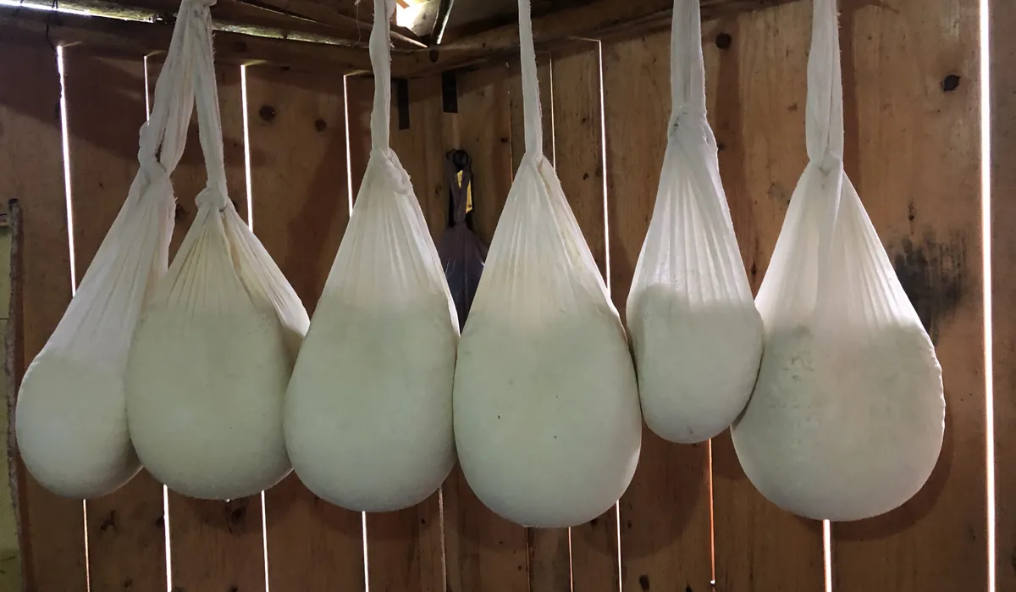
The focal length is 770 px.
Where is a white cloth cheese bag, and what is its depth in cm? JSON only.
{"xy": [107, 319], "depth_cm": 85.5}
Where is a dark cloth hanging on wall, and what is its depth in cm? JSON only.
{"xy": [461, 235], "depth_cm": 141.6}
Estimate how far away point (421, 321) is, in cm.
78.3
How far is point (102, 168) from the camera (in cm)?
125.7
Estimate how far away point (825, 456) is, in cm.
73.0
